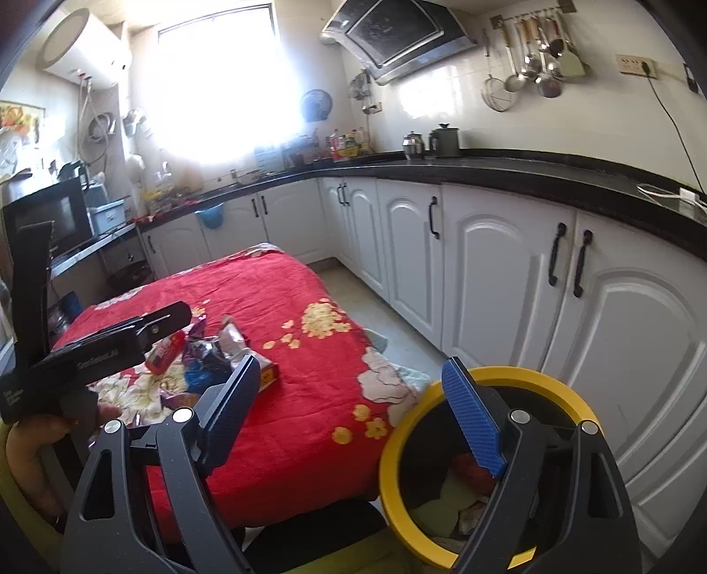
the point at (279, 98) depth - 182 cm.
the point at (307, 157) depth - 203 cm.
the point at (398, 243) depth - 102 cm.
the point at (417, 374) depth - 32 cm.
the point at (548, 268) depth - 44 cm.
